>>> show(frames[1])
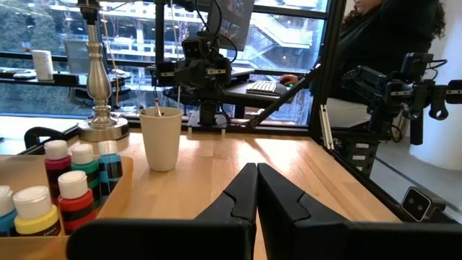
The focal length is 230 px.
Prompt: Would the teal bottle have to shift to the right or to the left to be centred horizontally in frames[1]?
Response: right

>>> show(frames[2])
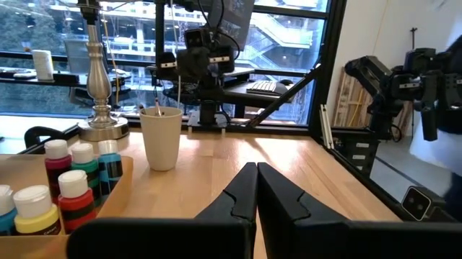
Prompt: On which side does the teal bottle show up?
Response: left

